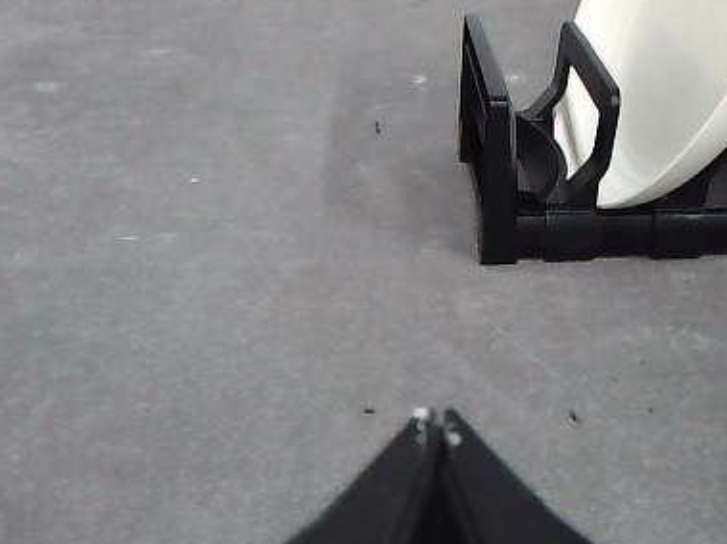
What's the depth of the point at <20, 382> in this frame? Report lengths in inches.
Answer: 12.9 in
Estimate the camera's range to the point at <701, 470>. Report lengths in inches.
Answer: 11.0 in
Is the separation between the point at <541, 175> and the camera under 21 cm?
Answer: no
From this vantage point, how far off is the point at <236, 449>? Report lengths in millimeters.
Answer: 295 mm
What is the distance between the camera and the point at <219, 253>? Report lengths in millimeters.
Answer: 397 mm
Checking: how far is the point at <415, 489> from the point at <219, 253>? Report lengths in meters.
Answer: 0.303 m
